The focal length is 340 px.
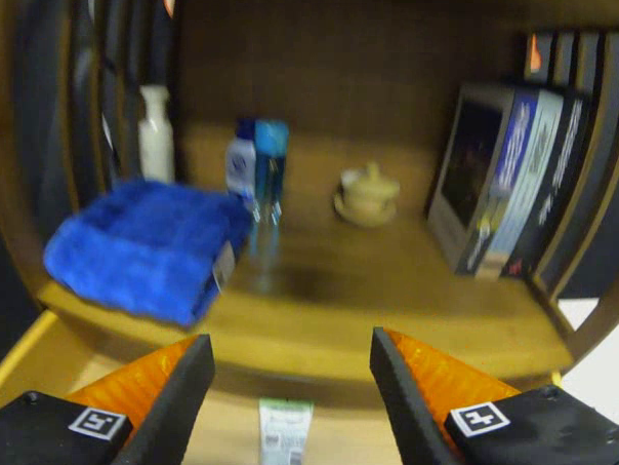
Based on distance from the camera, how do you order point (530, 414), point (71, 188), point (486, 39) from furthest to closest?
point (486, 39) → point (71, 188) → point (530, 414)

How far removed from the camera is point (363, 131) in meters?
0.508

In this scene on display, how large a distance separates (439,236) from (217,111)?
1.367ft

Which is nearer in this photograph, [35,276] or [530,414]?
[530,414]

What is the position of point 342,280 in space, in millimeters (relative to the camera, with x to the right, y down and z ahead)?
(37, 62, 372)

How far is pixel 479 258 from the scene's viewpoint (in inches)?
15.05

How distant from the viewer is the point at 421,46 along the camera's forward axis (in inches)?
16.41

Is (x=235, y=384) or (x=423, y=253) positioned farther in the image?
(x=423, y=253)

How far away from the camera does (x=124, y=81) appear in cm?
32.9

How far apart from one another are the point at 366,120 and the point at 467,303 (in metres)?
0.343

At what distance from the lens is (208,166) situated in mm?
567

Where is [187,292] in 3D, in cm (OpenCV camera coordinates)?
(-10.2, 5.9, 26.5)

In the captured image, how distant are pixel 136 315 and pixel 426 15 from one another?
588 millimetres

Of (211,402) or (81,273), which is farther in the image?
(211,402)

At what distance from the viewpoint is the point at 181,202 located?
14.17 inches

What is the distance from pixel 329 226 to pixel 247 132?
19.0cm

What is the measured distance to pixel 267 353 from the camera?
26.9cm

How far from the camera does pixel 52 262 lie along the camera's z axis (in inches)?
10.44

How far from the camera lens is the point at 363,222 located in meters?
0.488

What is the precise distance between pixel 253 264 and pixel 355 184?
0.195 metres

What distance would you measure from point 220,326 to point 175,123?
410 millimetres

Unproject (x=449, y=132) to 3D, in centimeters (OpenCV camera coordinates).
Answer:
(23.2, -18.2, 49.5)

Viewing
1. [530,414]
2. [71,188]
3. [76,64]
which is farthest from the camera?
[71,188]
